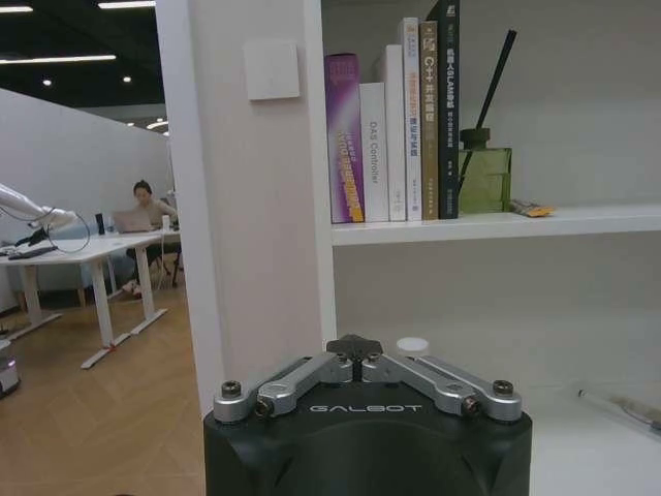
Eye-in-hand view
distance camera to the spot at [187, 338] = 3013 millimeters.
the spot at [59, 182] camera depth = 4197 millimeters.
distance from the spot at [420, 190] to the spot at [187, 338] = 2859 millimeters.
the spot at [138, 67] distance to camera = 5548 millimeters.
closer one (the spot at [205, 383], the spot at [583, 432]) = The spot at [583, 432].
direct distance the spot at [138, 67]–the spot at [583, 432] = 6425 millimeters.
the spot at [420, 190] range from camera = 508 millimeters.
